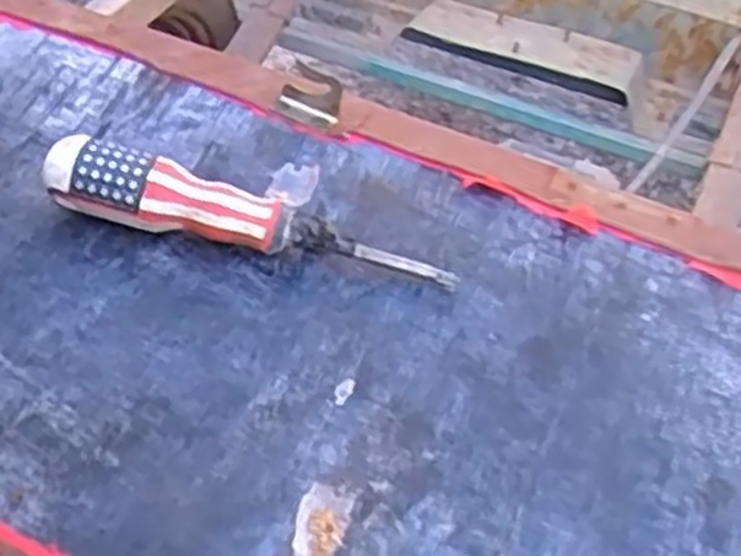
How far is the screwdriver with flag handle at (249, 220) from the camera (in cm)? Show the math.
Endpoints: (43, 163), (459, 280)
True span ≈ 19.6 cm
Span in pixels = √((459 - 43)² + (280 - 163)²) = 432 px
Focal length ≈ 950 px
Depth = focal length × true span / span in pixels = 950 × 19.6 / 432 = 43.1 cm
